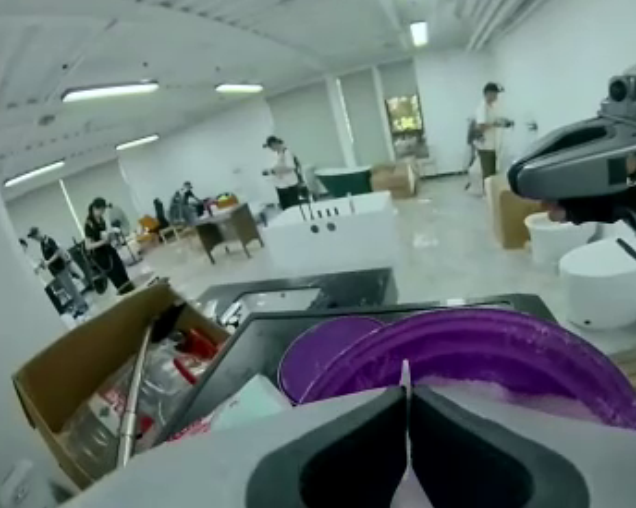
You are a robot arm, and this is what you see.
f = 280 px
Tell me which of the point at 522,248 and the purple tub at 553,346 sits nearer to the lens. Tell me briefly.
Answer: Looks like the purple tub at 553,346.
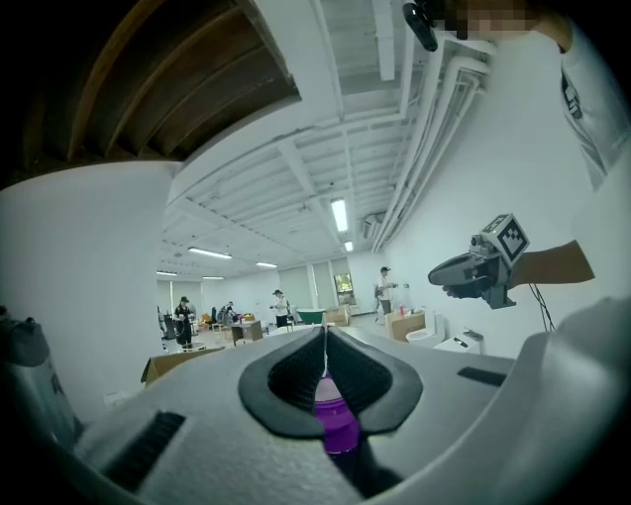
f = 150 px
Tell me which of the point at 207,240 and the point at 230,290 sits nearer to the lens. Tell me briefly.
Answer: Looks like the point at 207,240.
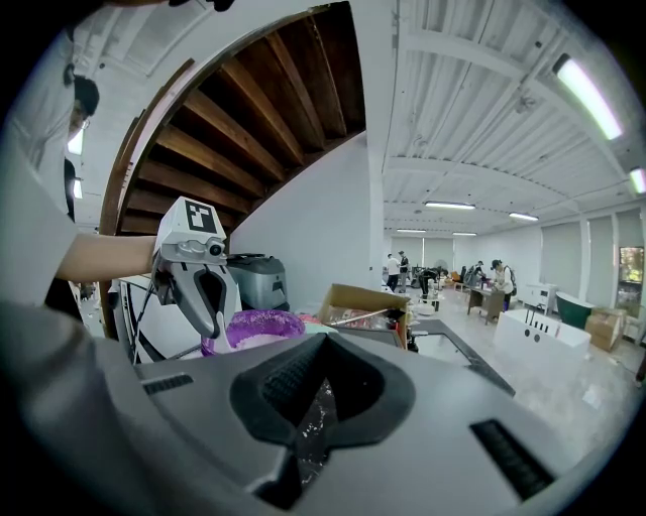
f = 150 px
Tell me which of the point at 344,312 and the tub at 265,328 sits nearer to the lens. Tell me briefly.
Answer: Looks like the tub at 265,328.
